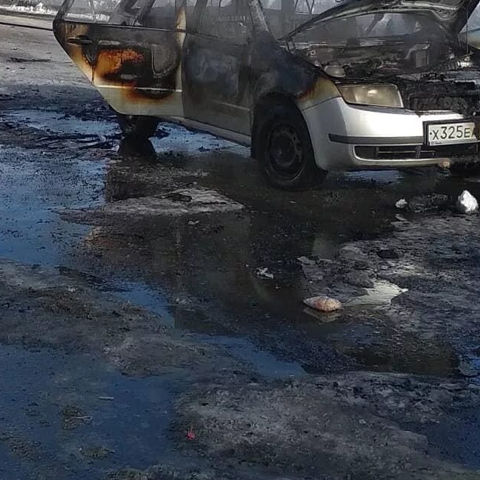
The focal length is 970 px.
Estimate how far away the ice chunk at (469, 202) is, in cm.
631.6
